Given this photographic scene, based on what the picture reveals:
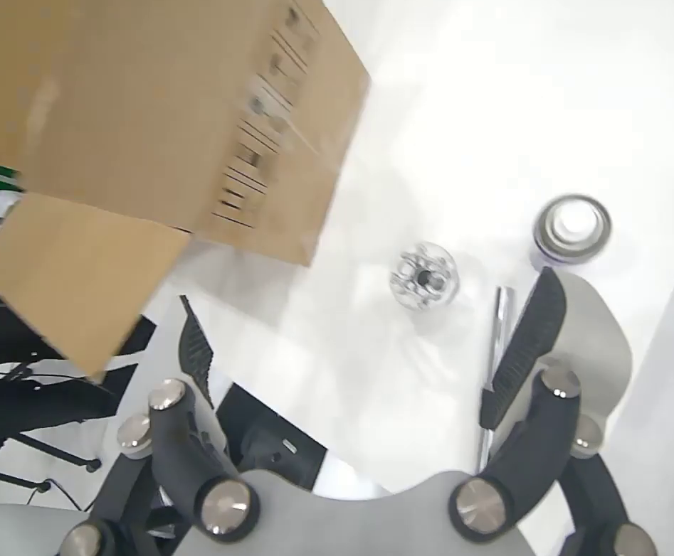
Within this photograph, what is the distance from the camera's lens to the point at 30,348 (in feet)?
3.44

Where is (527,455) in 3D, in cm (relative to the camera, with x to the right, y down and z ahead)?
(3.6, 3.5, 6.4)

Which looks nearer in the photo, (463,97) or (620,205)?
(620,205)

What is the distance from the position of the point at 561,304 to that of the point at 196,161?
24.5cm

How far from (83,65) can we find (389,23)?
1.150 feet

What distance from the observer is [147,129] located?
0.21m

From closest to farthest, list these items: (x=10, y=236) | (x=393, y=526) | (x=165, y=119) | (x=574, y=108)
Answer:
(x=393, y=526) < (x=165, y=119) < (x=574, y=108) < (x=10, y=236)

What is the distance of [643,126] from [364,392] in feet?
1.19

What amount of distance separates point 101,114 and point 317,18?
0.22 metres

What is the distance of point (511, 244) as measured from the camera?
0.30m

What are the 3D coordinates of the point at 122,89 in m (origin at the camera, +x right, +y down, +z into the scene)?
(-0.117, -0.100, 0.186)

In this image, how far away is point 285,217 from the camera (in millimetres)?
349

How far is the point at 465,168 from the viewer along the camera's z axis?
1.081 ft

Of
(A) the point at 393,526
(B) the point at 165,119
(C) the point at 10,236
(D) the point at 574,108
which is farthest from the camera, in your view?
(C) the point at 10,236

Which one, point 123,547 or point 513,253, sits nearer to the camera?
point 123,547

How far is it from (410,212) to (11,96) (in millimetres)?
476

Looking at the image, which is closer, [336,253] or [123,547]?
[123,547]

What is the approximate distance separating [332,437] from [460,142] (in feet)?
1.11

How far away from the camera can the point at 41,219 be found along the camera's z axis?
0.37 meters

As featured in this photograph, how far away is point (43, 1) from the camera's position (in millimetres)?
381

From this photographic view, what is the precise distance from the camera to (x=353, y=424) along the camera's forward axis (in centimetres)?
36.3

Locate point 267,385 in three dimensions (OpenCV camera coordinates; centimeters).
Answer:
(-8.2, 13.1, 42.1)

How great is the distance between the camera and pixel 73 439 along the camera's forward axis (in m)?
1.59
